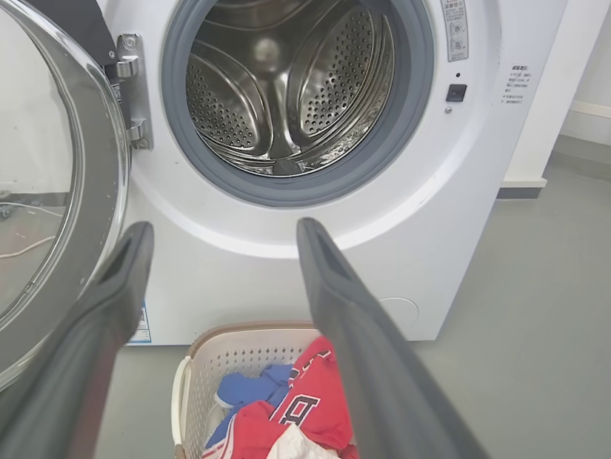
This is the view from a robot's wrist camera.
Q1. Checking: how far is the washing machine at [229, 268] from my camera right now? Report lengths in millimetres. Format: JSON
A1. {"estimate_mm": 564}

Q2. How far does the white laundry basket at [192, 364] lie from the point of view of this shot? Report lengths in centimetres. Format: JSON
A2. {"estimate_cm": 49.4}

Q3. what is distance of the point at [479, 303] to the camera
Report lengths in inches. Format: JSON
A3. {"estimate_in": 34.9}

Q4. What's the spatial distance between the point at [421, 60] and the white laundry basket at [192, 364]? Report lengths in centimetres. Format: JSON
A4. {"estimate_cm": 49.7}

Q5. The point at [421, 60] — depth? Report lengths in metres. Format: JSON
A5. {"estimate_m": 0.463}

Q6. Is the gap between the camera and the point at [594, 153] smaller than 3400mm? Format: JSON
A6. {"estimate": true}

